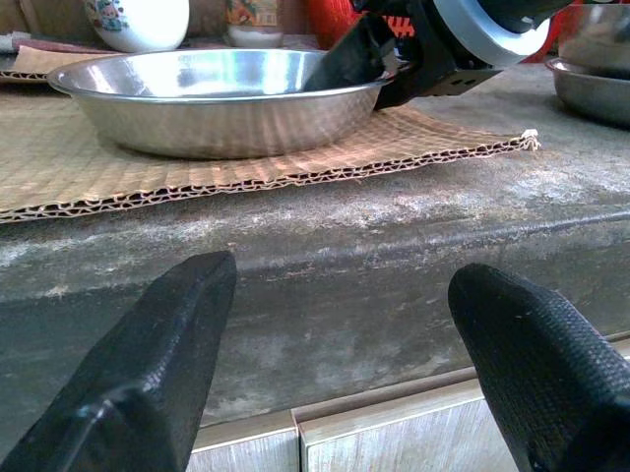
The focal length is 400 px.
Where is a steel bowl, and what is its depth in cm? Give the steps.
Position in the image: (600, 97)
Endpoints: (582, 113), (594, 75)
Apparent size = √((594 - 582)² + (113 - 75)²) = 40 px
True size ≈ 2.5 cm
Distance from the camera = focal length · true size / apparent size = 400 · 2.5 / 40 = 25.0 cm
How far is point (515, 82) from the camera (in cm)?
37.4
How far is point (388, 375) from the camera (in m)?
0.164
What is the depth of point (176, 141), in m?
0.153
